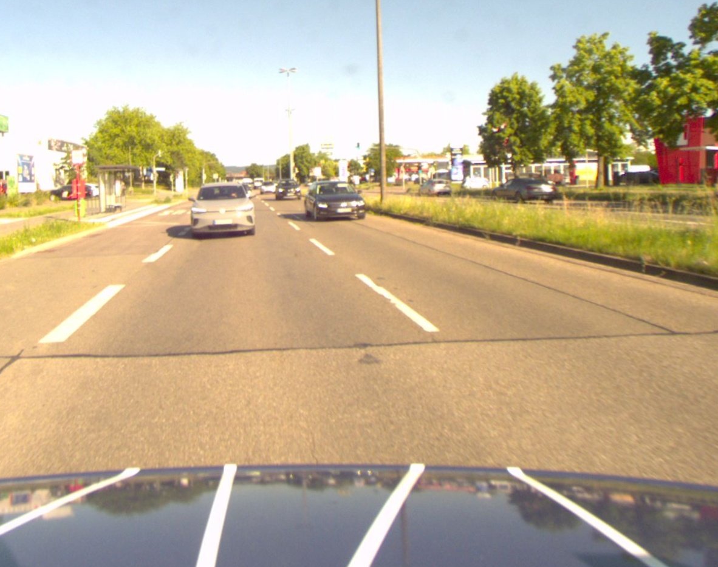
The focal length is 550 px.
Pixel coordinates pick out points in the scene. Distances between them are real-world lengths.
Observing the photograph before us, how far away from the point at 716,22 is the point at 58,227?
116ft

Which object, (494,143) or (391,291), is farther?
(494,143)

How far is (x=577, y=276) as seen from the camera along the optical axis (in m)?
9.39

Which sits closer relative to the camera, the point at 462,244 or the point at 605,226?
the point at 605,226

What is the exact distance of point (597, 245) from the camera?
10490 millimetres

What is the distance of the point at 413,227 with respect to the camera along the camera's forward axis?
1756cm

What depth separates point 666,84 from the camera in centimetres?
3129

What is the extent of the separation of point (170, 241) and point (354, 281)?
8.60 meters

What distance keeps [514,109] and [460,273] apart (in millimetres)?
51505

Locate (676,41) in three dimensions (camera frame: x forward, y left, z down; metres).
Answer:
(34.98, -17.72, -14.14)

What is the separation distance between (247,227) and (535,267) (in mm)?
8777

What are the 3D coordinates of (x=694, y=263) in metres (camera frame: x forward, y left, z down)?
(8.71, -4.30, -0.37)

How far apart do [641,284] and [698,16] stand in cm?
3318

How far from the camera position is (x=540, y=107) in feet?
175

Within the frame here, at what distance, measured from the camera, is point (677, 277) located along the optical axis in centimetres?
857

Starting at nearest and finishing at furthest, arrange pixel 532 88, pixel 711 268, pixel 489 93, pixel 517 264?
pixel 711 268, pixel 517 264, pixel 532 88, pixel 489 93

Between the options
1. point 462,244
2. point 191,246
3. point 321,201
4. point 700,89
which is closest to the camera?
point 462,244

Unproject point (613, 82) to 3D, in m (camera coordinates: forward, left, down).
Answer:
(42.48, -17.36, -14.44)

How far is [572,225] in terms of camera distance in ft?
38.8

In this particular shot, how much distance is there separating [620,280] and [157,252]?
9614 millimetres

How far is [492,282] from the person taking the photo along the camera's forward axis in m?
8.90

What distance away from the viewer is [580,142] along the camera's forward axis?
43.0m

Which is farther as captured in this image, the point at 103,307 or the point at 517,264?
the point at 517,264
